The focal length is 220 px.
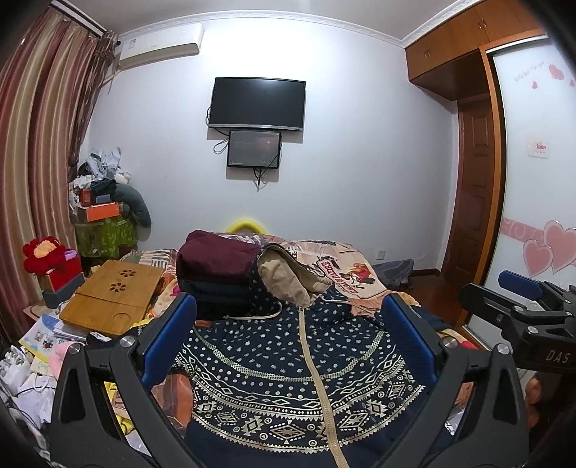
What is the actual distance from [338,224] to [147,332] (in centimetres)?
184.4

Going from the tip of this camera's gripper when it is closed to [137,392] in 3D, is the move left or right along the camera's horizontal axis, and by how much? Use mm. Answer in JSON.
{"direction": "left", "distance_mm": 47}

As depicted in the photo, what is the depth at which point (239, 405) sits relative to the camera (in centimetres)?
27.7

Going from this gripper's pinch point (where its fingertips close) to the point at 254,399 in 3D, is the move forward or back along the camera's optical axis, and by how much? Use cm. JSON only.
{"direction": "forward", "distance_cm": 15.6}

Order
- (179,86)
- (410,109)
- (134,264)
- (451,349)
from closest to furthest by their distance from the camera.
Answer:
(451,349), (134,264), (179,86), (410,109)

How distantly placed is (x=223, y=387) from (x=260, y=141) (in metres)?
1.561

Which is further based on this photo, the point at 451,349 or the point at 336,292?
the point at 336,292

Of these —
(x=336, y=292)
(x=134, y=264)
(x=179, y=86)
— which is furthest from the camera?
(x=179, y=86)

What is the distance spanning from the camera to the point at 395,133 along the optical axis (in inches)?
67.47

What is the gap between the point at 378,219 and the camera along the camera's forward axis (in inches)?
74.32

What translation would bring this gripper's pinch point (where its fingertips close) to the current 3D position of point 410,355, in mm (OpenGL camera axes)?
(55, -21, 53)

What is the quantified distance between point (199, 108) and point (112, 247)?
1270mm

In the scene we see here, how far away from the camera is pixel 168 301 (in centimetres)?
64.5

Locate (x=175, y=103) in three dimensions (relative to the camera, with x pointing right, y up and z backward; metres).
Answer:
(-0.943, 1.072, -1.436)

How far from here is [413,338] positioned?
0.077 meters

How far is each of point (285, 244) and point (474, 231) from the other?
1.872 meters

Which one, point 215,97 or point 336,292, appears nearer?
point 336,292

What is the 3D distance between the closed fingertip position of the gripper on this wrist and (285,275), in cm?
43.3

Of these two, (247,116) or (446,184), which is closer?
(247,116)

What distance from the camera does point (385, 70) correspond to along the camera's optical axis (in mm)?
1555

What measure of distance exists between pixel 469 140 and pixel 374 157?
1.178 meters

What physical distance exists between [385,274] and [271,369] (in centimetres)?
156.3

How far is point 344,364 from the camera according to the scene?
1.201 ft

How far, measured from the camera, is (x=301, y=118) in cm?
155.0

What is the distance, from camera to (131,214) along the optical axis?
1482 millimetres

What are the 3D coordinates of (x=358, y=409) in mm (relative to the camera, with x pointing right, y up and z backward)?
(102, -262, -237)

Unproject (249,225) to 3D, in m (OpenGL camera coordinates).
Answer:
(-0.319, 0.057, -1.752)
